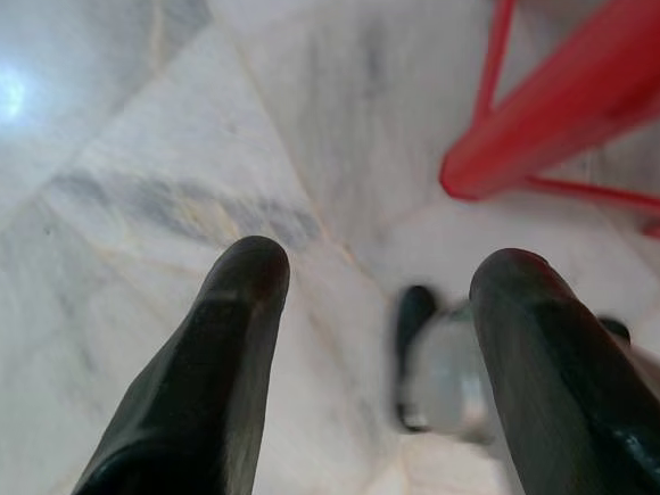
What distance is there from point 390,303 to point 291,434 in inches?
9.27

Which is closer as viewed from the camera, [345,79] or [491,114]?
[491,114]

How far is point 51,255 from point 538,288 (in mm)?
745

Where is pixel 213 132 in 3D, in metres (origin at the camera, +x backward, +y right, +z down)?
(-0.661, -0.165, -0.163)

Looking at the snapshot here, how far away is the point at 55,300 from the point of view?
26.85 inches

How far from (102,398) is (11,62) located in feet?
1.663

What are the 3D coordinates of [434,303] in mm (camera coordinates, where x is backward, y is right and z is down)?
(-634, 144, 78)

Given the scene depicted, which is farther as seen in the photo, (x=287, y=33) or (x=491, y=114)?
(x=287, y=33)

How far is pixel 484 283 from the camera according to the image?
0.098 metres

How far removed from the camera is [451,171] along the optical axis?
0.591m

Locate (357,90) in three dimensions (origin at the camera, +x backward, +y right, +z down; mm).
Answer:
(-648, 39, -220)

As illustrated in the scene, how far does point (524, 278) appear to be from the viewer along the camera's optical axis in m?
0.086

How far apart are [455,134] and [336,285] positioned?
268 millimetres

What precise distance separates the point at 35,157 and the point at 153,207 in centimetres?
18.9

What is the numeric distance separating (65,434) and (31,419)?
5.6 centimetres

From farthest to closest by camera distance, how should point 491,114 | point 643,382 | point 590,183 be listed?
1. point 590,183
2. point 491,114
3. point 643,382

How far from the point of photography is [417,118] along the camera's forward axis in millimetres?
641

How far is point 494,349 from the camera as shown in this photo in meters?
0.091

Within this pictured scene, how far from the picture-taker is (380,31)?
64.5 centimetres

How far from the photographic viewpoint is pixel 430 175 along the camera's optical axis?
64.0cm

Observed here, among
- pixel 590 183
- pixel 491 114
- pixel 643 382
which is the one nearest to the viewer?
pixel 643 382

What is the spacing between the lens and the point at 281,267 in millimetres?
100

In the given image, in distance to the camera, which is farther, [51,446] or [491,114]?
[51,446]
